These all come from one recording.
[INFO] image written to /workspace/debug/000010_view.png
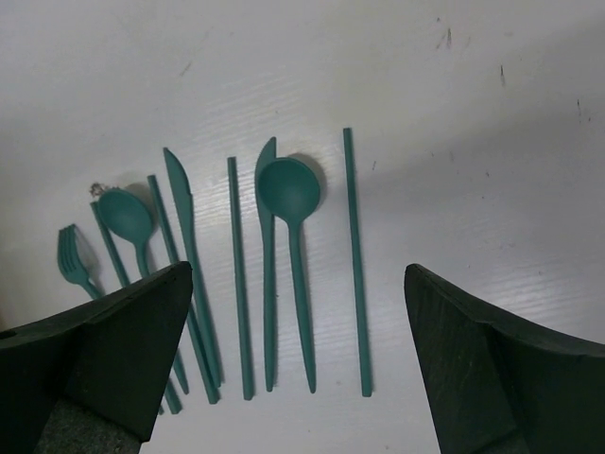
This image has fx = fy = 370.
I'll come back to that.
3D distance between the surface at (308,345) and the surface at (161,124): 19 cm.
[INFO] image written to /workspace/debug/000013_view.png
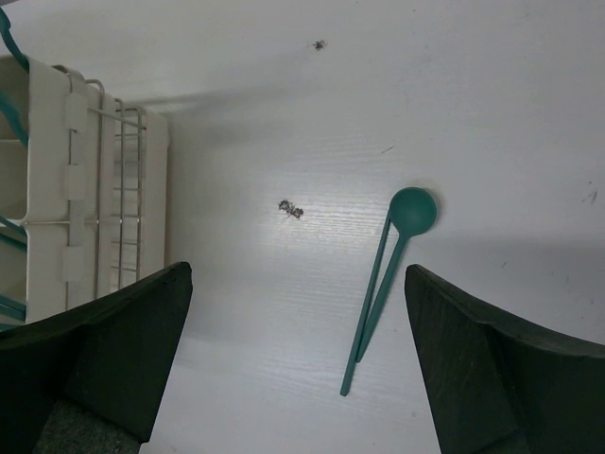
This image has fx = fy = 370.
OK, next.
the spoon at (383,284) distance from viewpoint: 35 cm.
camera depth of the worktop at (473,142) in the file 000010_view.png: 22 cm.
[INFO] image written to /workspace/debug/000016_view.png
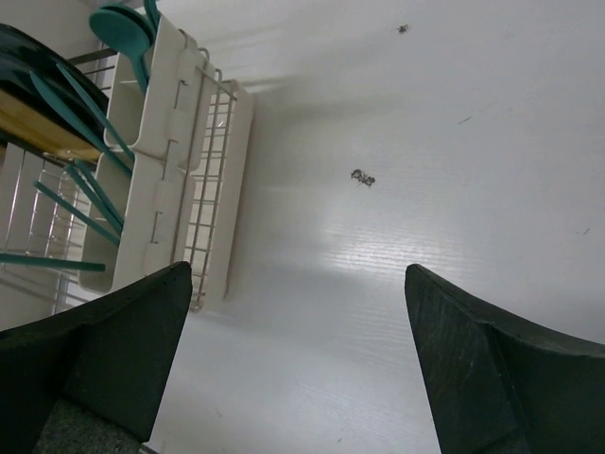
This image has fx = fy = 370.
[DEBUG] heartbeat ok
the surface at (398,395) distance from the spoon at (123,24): 40 cm.
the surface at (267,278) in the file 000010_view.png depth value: 27 cm.
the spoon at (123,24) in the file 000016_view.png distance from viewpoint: 27 cm.
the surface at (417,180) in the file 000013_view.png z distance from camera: 34 cm.
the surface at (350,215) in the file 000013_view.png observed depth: 36 cm.
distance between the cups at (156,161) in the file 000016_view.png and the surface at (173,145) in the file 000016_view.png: 3 cm.
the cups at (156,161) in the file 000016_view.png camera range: 34 cm.
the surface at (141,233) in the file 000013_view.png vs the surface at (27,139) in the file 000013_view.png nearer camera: The surface at (27,139) in the file 000013_view.png.
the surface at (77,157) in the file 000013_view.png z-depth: 32 cm.
